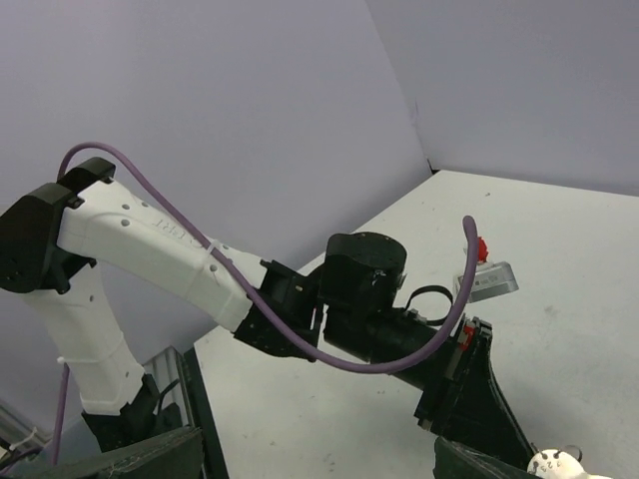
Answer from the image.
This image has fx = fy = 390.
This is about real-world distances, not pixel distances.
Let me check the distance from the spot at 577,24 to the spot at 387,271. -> Estimated: 0.41 metres.
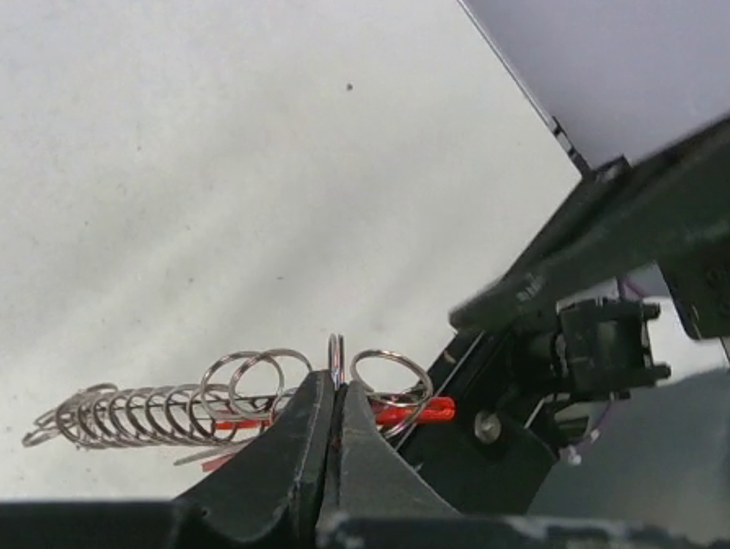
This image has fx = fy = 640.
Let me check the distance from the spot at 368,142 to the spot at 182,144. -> Estimated: 0.17 metres.
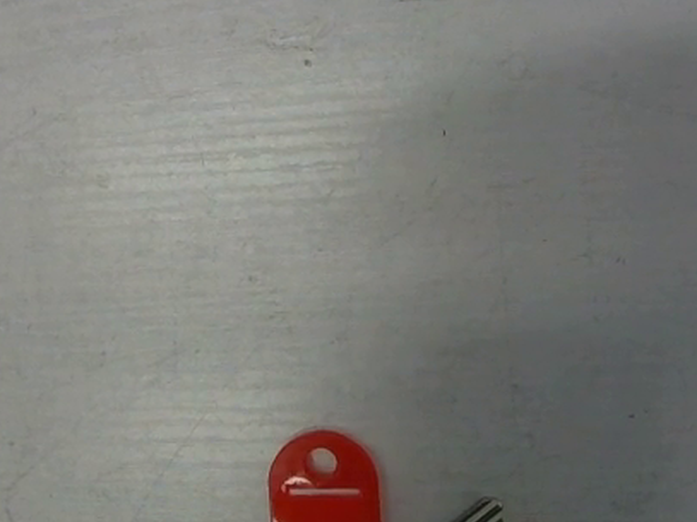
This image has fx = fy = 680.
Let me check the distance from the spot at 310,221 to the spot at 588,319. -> Estimated: 0.05 metres.
